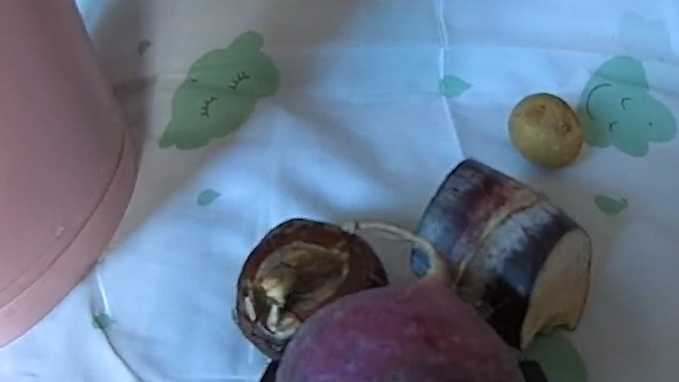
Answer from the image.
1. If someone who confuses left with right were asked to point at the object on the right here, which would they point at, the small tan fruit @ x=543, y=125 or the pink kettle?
The pink kettle
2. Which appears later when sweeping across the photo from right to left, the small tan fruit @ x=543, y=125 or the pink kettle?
The pink kettle
